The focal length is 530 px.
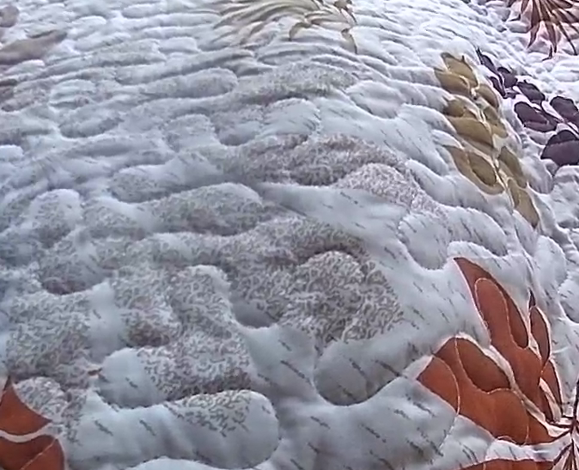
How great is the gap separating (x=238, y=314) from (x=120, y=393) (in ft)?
0.121

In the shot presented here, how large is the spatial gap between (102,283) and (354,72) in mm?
132

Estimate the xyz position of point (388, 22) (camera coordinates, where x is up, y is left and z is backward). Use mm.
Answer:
(115, -57, -264)

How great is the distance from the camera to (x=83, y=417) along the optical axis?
0.378 ft

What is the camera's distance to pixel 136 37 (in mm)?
226

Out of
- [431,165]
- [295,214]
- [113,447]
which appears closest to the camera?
[113,447]

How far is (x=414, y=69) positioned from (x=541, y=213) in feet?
0.273

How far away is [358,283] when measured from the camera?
145 mm

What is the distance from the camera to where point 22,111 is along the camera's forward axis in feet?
0.617

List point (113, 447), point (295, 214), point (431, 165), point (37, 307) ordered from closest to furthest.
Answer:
point (113, 447) < point (37, 307) < point (295, 214) < point (431, 165)

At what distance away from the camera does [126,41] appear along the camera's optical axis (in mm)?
223

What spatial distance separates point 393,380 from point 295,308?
1.25 inches

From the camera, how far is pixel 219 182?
16.5 cm

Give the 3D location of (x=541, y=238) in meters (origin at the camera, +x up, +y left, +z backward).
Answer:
(0.006, -0.112, -0.216)

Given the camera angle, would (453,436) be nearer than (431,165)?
Yes

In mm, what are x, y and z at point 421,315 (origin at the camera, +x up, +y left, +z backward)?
(-20, -36, -142)

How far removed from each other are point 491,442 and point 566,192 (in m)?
0.155

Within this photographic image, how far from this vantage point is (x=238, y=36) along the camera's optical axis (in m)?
0.222

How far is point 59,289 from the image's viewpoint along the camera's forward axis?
0.140 m

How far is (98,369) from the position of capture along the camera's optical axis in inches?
4.88

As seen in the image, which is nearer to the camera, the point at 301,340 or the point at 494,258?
the point at 301,340

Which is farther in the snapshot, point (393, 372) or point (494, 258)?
point (494, 258)

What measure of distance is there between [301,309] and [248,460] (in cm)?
4.2
